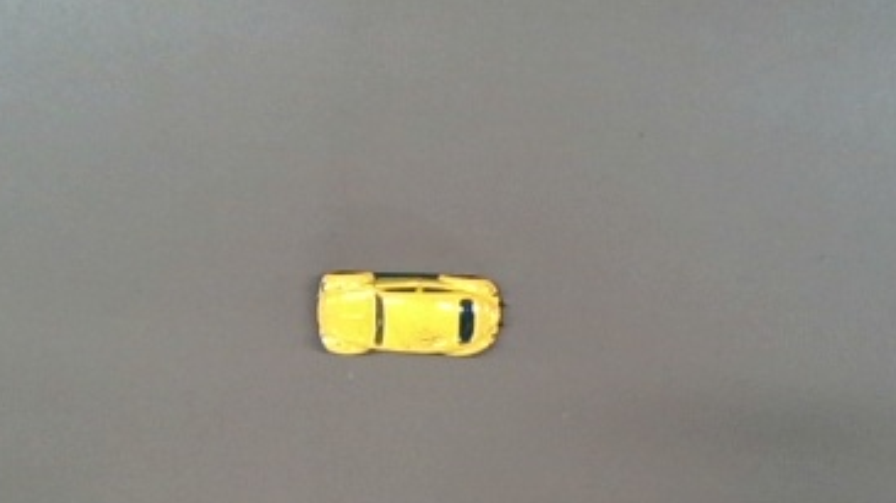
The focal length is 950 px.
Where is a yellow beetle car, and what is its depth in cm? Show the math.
Pixel: (408, 315)
Edges: (317, 312), (501, 315)
Apparent span = √((501 − 317)² + (315 − 312)²) = 184 px
Real span ≈ 10.6 cm
Depth = focal length × real span ÷ apparent span = 950 × 10.6 ÷ 184 = 54.7 cm
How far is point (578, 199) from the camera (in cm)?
55.2
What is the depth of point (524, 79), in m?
0.535
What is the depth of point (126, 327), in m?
0.576
